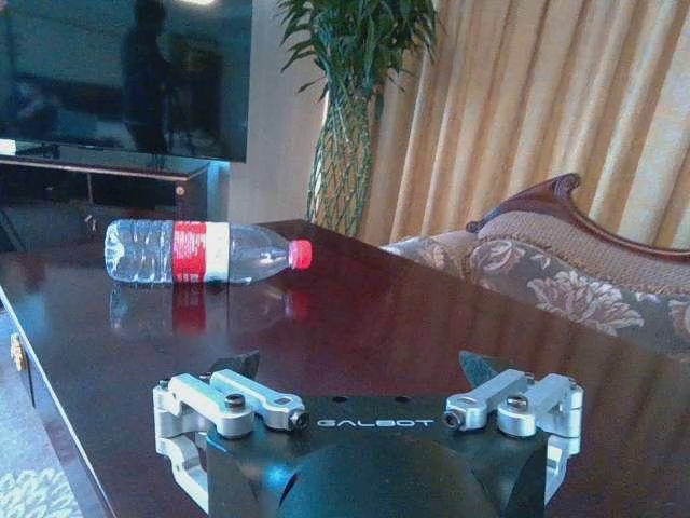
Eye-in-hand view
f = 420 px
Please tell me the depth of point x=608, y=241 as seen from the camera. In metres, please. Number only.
1.43
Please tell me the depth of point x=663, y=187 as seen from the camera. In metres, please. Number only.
1.71
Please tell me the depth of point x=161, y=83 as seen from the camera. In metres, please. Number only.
2.04
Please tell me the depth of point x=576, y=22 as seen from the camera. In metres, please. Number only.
1.84
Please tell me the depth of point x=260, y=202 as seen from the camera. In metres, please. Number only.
2.81
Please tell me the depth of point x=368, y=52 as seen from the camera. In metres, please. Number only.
1.73
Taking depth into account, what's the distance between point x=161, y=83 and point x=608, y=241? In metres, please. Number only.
2.06
